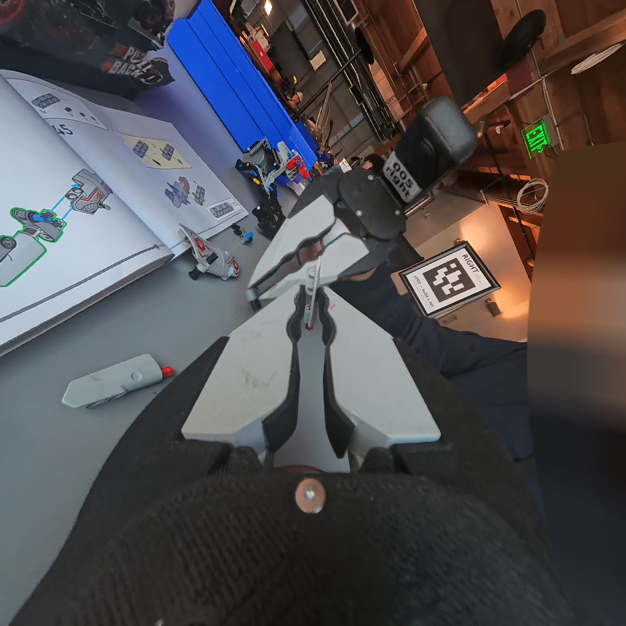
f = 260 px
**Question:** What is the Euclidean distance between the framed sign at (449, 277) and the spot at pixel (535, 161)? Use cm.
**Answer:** 358.8

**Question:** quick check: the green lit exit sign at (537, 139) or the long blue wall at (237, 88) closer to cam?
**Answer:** long blue wall

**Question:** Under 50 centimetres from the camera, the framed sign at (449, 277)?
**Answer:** no

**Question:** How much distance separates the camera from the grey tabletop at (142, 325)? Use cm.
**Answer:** 14.1

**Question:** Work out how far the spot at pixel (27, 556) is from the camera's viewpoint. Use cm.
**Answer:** 7.4

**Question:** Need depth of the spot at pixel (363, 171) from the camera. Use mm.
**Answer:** 239

